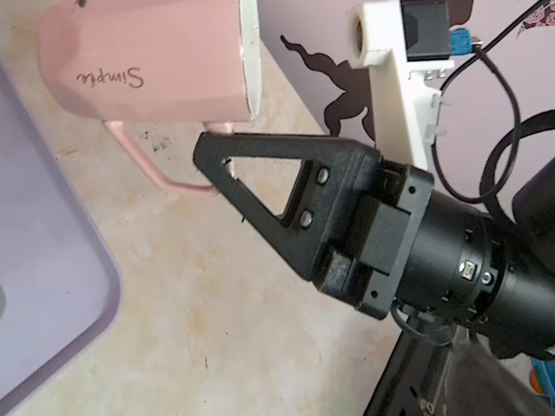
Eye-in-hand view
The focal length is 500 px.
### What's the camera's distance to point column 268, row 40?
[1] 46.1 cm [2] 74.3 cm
[2] 74.3 cm

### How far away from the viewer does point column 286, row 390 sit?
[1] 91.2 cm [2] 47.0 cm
[2] 47.0 cm

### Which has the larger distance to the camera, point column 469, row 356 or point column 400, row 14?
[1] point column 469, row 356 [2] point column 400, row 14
[2] point column 400, row 14

